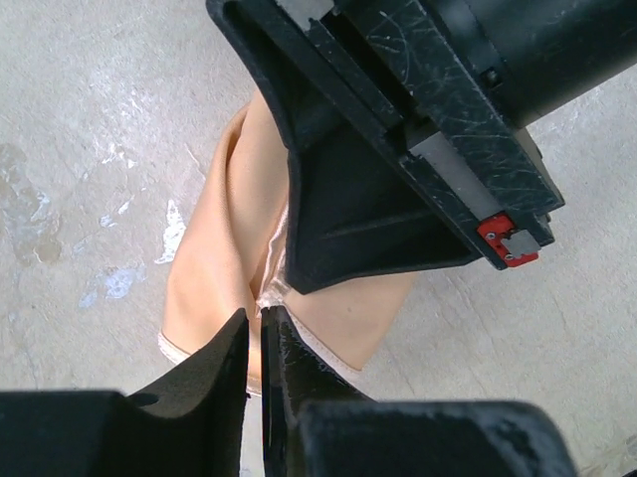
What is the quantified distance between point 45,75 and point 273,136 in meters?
0.100

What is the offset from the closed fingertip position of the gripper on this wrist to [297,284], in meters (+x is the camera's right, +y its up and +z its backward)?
(0.011, 0.008, -0.025)

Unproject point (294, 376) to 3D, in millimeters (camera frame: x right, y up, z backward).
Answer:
(-5, -28, -86)

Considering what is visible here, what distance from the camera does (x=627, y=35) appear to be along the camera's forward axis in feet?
0.276

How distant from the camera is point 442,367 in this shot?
21.1 centimetres

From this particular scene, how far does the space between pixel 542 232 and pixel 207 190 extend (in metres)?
0.123

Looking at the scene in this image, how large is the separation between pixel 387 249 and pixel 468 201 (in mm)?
47

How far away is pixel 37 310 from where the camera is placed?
0.658 feet

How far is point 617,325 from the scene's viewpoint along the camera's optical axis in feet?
0.672

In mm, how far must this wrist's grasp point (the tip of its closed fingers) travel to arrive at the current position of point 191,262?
50

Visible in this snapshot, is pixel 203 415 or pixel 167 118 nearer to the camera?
pixel 203 415

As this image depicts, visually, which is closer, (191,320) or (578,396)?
(191,320)

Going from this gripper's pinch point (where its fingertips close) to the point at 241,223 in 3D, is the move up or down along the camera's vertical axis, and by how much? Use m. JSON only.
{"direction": "up", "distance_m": 0.033}

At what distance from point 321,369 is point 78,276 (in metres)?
0.157

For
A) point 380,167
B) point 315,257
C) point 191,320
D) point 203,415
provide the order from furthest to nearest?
point 191,320 → point 315,257 → point 380,167 → point 203,415

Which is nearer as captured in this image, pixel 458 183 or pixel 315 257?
pixel 458 183

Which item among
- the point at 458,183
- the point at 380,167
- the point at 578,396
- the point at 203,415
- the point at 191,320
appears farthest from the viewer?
the point at 578,396

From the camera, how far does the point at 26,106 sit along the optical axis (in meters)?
0.173

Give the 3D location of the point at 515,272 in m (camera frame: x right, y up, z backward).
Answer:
(0.087, -0.015, -0.197)

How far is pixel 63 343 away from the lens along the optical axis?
206mm

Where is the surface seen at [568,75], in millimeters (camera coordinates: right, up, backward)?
(50, 33, -90)

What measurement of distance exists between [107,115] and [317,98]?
0.376 ft

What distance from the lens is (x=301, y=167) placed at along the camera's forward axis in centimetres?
12.0

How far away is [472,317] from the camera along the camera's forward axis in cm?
20.3

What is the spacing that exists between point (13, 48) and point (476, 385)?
25.7 centimetres

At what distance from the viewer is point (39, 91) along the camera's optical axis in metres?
0.171

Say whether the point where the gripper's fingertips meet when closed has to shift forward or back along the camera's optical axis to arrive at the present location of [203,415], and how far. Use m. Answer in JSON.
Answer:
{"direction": "back", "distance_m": 0.083}
